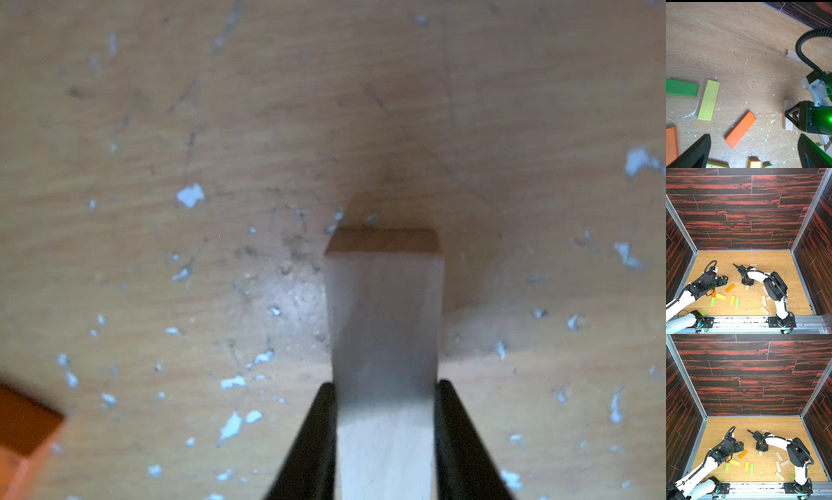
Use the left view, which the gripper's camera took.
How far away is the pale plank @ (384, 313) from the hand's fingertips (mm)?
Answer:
31
